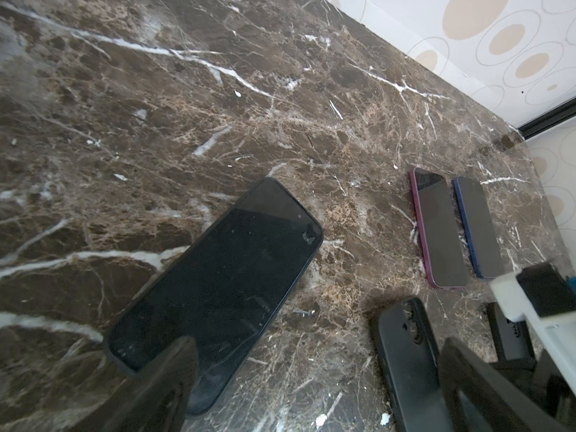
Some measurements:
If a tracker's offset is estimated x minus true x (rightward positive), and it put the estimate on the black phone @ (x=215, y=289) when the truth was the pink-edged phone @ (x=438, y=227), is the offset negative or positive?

Negative.

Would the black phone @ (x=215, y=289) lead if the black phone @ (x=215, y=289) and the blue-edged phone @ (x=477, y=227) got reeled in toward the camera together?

Yes.

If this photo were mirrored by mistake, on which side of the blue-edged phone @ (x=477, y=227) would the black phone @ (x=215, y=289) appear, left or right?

Right.

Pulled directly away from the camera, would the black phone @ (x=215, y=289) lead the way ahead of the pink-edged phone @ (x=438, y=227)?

No.

